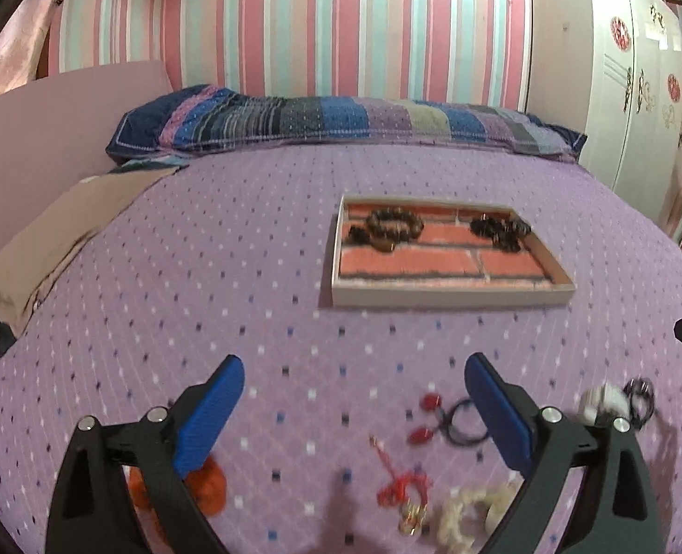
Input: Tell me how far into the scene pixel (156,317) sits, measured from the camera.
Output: About 31 centimetres.
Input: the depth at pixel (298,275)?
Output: About 38 centimetres.
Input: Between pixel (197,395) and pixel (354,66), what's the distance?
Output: About 174 centimetres.
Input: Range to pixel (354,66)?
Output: About 130 centimetres.
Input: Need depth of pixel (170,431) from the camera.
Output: About 6 centimetres.
